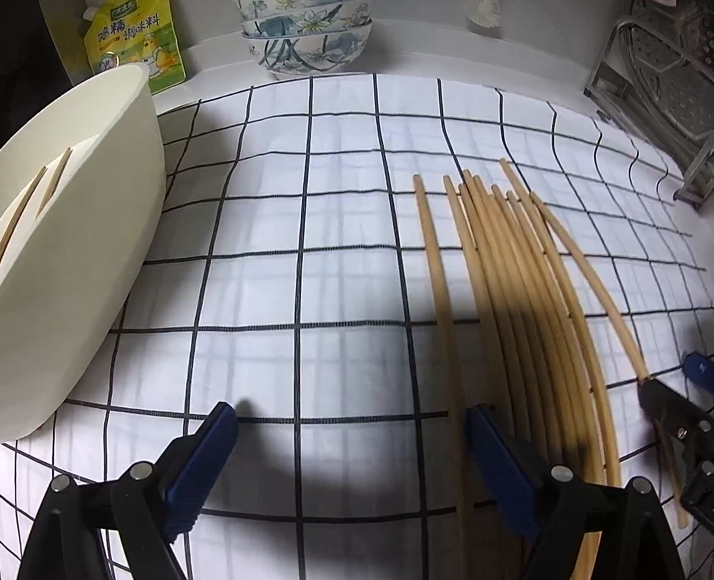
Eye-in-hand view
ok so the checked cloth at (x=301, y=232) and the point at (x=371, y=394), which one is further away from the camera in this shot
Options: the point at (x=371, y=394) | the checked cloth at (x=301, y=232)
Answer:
the checked cloth at (x=301, y=232)
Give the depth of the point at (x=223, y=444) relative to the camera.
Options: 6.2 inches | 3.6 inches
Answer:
3.6 inches
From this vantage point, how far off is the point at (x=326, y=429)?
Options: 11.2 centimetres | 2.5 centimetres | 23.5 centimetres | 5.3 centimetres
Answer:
11.2 centimetres
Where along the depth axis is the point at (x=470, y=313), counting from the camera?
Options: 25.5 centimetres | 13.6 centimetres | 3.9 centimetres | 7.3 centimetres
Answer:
13.6 centimetres
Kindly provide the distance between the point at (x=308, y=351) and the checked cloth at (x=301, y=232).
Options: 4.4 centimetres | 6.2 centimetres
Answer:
6.2 centimetres
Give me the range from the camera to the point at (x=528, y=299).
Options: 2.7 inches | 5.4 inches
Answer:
5.4 inches
